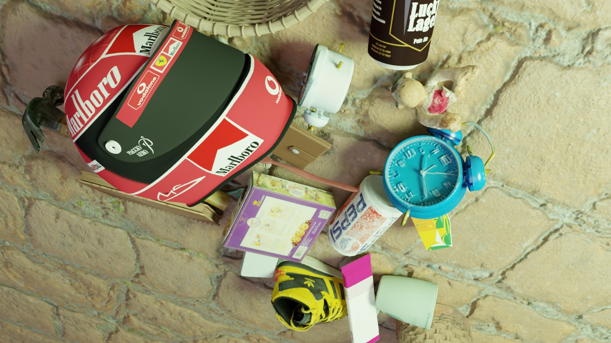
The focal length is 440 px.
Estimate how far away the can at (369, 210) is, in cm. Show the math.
Edges: (385, 193), (332, 246)
Physical span parallel to the image plane ≈ 12.2 cm
Span in pixels = √((385 - 332)² + (246 - 193)²) = 75 px
Distance from the camera = focal length · physical span / span in pixels = 440 · 12.2 / 75 = 71.6 cm
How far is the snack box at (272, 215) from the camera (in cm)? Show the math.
Edges: (235, 207), (321, 231)
Physical span parallel to the image plane ≈ 14.8 cm
Span in pixels = √((321 - 235)² + (231 - 207)²) = 89 px
Distance from the camera = focal length · physical span / span in pixels = 440 · 14.8 / 89 = 73.2 cm
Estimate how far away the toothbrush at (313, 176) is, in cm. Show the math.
Edges: (262, 159), (357, 191)
Physical span parallel to the image plane ≈ 15.8 cm
Span in pixels = √((357 - 262)² + (191 - 159)²) = 100 px
Distance from the camera = focal length · physical span / span in pixels = 440 · 15.8 / 100 = 69.5 cm
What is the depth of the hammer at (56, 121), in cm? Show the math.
Edges: (43, 92), (225, 210)
Physical span parallel to the image plane ≈ 34.5 cm
Span in pixels = √((225 - 43)² + (210 - 92)²) = 217 px
Distance from the camera = focal length · physical span / span in pixels = 440 · 34.5 / 217 = 70.0 cm
